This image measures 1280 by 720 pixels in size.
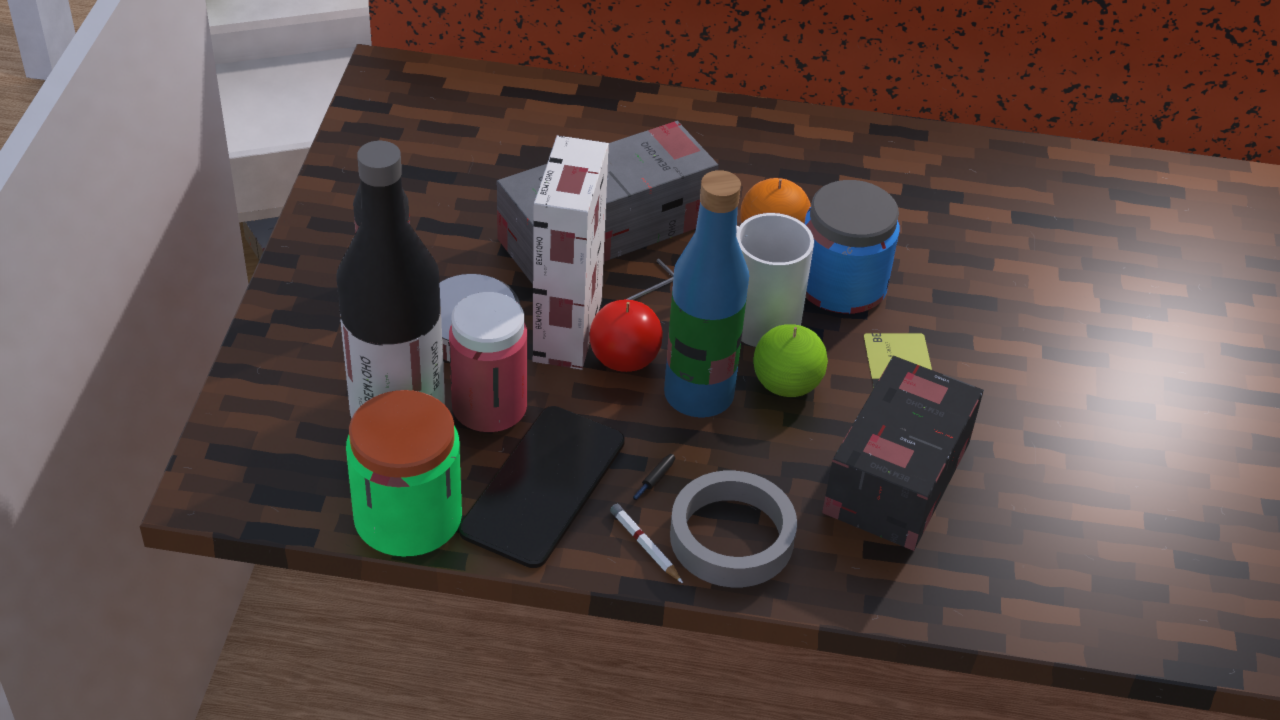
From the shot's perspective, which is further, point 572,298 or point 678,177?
point 678,177

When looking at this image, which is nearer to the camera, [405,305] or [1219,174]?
[405,305]

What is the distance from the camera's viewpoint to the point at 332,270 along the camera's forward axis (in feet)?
5.22

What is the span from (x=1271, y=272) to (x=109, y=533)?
1.16 m

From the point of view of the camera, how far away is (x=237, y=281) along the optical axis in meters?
2.08

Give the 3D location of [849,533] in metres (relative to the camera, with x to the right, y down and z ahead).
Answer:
(0.167, 0.138, 1.410)

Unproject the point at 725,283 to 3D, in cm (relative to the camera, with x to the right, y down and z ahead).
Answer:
(6.7, -6.0, 138.6)

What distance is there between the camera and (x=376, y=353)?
1329mm

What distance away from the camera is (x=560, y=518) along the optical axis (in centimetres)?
139.6

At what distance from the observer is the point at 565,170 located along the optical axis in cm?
142.5

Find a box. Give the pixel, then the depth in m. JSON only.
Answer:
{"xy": [568, 250], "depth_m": 1.424}

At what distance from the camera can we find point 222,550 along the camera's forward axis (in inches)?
54.69

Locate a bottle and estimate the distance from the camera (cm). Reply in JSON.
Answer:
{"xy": [388, 291], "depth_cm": 129.1}

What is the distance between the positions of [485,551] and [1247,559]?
1.983 ft

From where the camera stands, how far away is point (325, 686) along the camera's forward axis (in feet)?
7.23

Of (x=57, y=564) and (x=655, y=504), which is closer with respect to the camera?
(x=655, y=504)

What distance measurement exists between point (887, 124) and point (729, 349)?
444 mm

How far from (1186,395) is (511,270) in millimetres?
603

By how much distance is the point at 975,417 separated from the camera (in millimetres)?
1452
